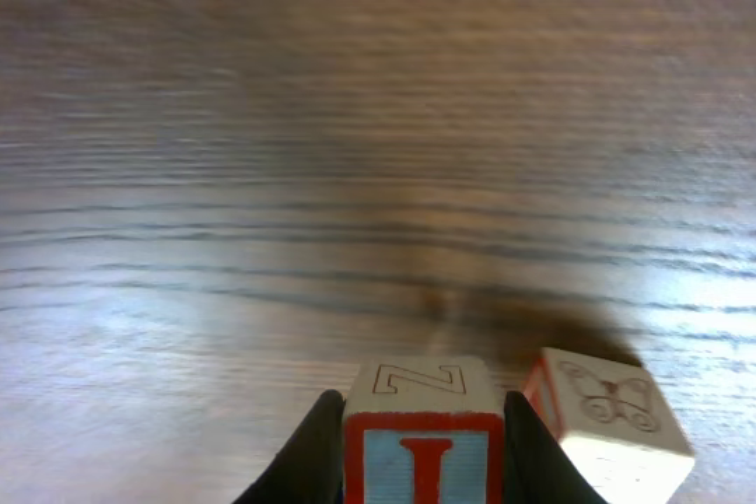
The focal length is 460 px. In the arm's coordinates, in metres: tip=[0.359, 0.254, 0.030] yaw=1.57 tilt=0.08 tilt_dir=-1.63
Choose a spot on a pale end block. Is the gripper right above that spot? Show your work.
Pale end block: at (423, 413)
Where the gripper would land: (420, 417)
Error right in the picture: about 0.002 m
Error up in the picture: about 0.011 m
Picture right, in the arm's axes = (cos(yaw), sin(yaw)) = (cos(1.57), sin(1.57)) = (0.001, 1.000)
Picture up, in the arm's axes = (-sin(yaw), cos(yaw)) = (-1.000, 0.001)
Move = error right * picture right + error up * picture up = 0.002 * (0.001, 1.000) + 0.011 * (-1.000, 0.001) = (-0.011, 0.002) m
New position = tip + move = (0.359, 0.254) + (-0.011, 0.002) = (0.348, 0.256) m
Distance to move = sqrt((-0.011)^2 + 0.002^2) = 0.011 m
Lined up (within 0.02 m)? 0.011 < 0.02, so yes
